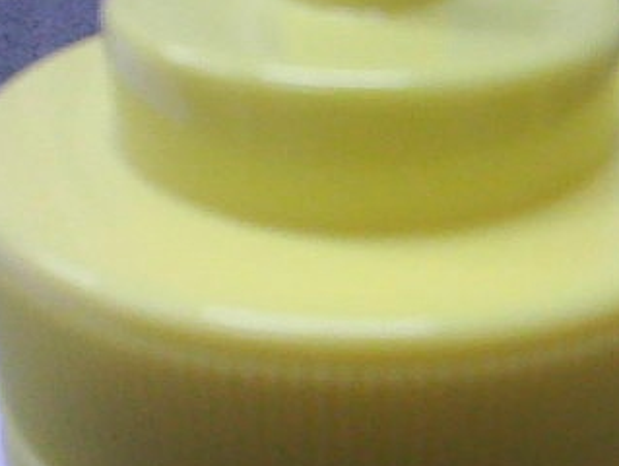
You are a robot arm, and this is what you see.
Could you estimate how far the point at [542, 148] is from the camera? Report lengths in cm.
about 6.2 centimeters
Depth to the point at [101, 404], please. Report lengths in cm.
about 6.0 centimeters
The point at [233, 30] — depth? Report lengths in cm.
about 6.5 centimeters
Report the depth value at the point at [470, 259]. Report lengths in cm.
about 5.9 centimeters
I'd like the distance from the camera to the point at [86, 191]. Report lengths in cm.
about 6.5 centimeters
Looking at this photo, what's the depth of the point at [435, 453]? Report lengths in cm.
about 5.7 centimeters
